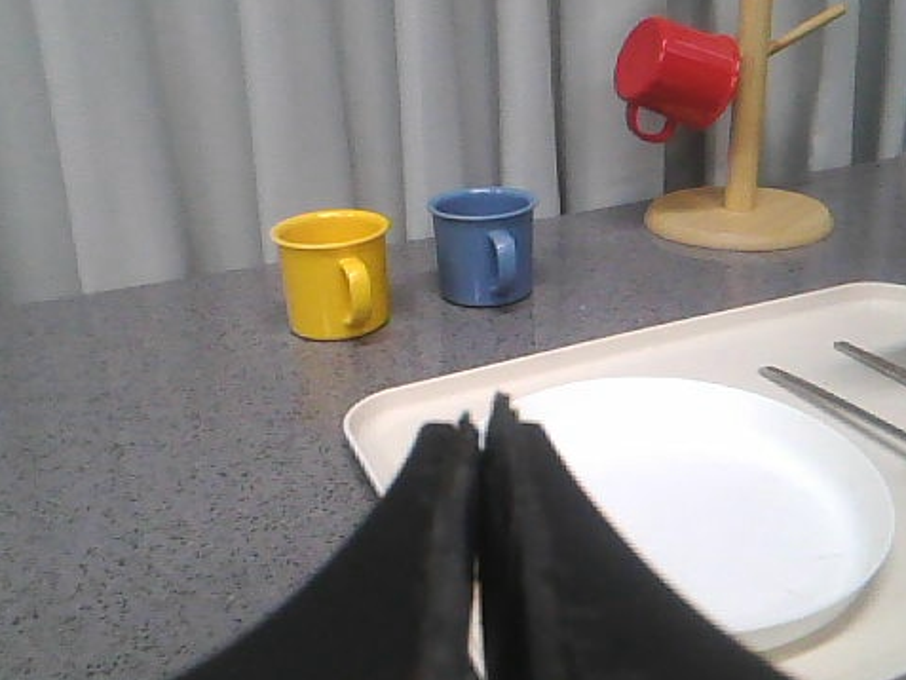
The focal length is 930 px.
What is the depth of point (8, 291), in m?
0.710
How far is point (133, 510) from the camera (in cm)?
43.5
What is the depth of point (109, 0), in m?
0.656
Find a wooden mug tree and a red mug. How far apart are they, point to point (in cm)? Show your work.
Wooden mug tree: at (755, 54), depth ≈ 73.5 cm
Red mug: at (675, 75), depth ≈ 69.0 cm
Offset across the image ≈ 7.6 cm
Depth offset = 73.5 - 69.0 = 4.5 cm
Total distance = √(offset across the image² + depth offset²) = √(7.6² + 4.5²) = 8.8 cm
